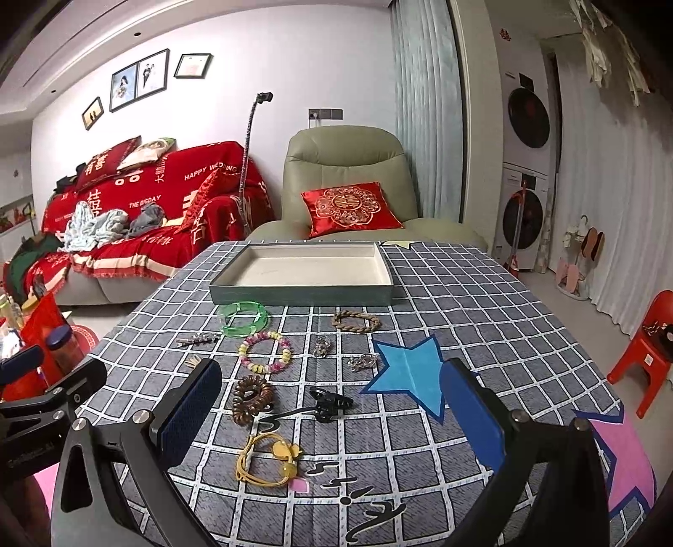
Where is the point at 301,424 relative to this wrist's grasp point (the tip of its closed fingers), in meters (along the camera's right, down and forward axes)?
(-0.027, 0.088, 0.082)

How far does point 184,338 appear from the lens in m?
0.32

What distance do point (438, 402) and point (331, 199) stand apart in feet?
3.66

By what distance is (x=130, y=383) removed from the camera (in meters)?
0.23

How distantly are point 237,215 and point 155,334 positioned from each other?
854 millimetres

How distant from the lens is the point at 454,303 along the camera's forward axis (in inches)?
15.44

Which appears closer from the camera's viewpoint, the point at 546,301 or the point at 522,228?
the point at 546,301

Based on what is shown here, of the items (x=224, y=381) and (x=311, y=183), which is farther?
(x=311, y=183)

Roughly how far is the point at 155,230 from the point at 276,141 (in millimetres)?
1092

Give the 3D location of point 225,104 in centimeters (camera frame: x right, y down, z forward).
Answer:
(-81.5, -142.5, 153.1)

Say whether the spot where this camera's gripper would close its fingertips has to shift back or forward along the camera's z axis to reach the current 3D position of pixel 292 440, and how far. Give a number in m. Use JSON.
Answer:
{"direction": "forward", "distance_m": 0.068}

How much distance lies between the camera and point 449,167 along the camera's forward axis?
116.4 centimetres

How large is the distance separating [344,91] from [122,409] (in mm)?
2171

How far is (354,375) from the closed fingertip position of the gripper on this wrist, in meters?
0.15

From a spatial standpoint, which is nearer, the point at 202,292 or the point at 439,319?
the point at 439,319

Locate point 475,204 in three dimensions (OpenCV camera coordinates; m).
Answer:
(0.824, -0.469, 1.241)

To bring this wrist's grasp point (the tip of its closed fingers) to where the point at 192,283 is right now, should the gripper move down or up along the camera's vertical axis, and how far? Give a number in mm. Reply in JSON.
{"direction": "up", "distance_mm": 45}

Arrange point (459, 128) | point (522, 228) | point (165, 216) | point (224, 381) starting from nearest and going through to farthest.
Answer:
point (224, 381), point (459, 128), point (165, 216), point (522, 228)

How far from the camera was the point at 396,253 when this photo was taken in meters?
0.61

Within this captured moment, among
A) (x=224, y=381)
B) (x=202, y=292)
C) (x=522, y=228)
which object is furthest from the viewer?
(x=522, y=228)

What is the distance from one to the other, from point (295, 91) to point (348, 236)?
1.44m

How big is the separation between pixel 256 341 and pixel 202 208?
94.4 centimetres

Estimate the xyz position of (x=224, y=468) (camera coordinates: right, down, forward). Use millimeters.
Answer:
(-87, 151, 163)

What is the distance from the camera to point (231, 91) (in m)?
1.49

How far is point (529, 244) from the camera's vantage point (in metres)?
1.69

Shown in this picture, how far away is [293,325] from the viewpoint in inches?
13.81

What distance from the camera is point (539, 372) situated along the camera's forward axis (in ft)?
0.77
